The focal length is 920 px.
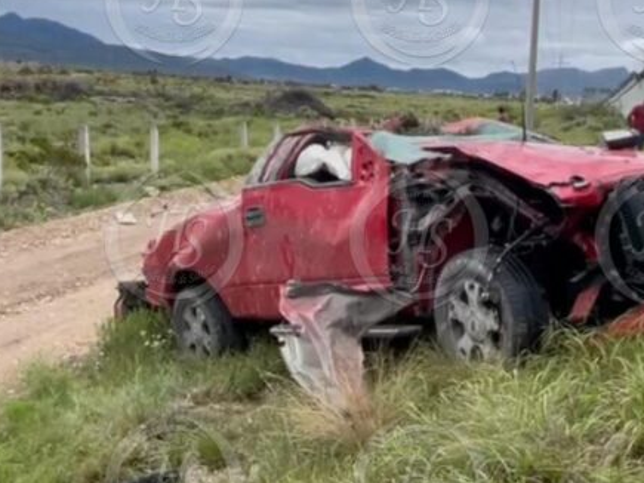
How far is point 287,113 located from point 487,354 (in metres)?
46.6

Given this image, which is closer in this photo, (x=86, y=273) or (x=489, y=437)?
(x=489, y=437)

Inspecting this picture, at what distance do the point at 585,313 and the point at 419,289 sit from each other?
0.96m

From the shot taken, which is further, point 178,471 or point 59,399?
point 59,399

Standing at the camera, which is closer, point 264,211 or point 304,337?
point 304,337

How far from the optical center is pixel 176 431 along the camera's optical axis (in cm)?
484

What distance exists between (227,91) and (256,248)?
76.0 metres

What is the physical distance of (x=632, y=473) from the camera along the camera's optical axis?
10.5ft

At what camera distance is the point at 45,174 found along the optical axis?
18.0 metres

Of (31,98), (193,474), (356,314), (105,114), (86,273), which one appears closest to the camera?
(193,474)

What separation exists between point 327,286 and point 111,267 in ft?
22.6

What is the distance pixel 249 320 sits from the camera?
20.9 ft

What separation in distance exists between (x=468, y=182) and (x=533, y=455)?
1918 mm

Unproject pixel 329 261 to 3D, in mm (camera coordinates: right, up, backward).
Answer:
(46, -118, -5447)

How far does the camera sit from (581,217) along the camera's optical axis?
177 inches

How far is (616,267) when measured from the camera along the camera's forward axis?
4404 mm

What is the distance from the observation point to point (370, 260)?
5.20m

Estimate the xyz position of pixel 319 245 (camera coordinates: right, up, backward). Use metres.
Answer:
(-0.01, -0.02, -5.53)

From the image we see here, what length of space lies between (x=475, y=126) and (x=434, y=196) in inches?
74.4

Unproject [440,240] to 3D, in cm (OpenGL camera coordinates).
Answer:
(64, 0, -497)

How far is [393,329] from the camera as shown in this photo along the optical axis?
199 inches

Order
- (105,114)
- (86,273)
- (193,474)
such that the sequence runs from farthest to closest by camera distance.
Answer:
1. (105,114)
2. (86,273)
3. (193,474)

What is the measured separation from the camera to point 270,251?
5.94 meters
